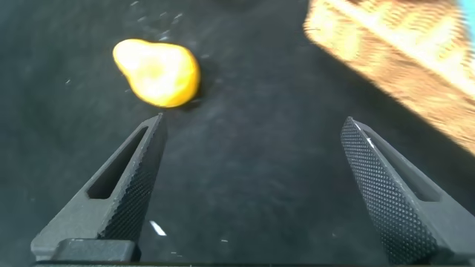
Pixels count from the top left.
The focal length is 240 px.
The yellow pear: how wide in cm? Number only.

8.0

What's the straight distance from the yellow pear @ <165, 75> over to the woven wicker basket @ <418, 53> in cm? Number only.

22.0

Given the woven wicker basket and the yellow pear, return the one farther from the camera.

yellow pear

